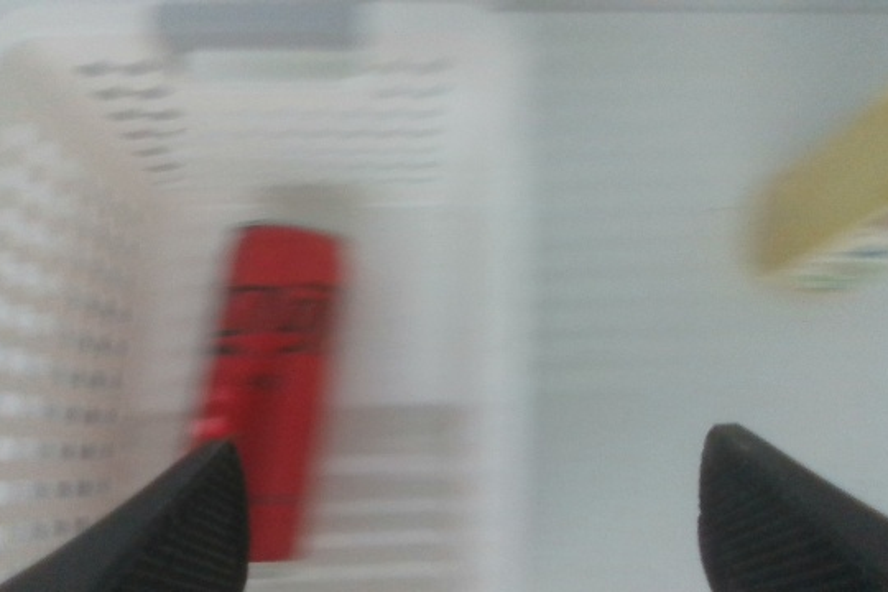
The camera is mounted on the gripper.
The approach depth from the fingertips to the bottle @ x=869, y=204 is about 19.3cm.
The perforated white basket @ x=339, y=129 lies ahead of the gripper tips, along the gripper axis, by 20.9cm.
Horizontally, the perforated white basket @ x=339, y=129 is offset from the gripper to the left.
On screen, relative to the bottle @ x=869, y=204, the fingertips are lower.
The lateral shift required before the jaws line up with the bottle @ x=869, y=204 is 16.5cm to the right.
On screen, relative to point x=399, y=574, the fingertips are higher.
